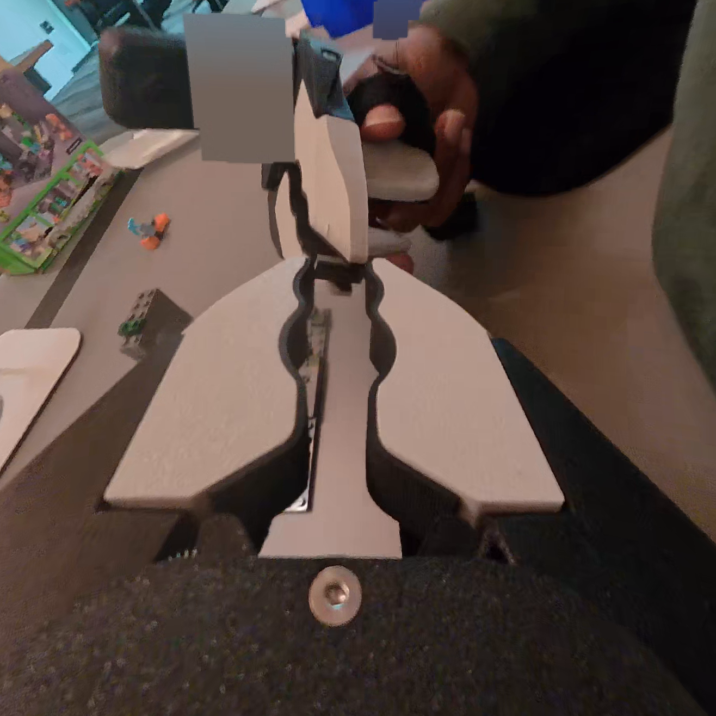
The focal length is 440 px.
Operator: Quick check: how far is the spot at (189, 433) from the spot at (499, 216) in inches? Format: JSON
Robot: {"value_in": 10.4}
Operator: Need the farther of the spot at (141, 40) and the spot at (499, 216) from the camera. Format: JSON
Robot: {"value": "spot at (499, 216)"}
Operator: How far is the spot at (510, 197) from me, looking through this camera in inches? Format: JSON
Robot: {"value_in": 11.2}
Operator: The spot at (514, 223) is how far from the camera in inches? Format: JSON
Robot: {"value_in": 10.8}
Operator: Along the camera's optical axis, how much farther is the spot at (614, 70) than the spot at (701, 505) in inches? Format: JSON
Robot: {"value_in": 3.8}
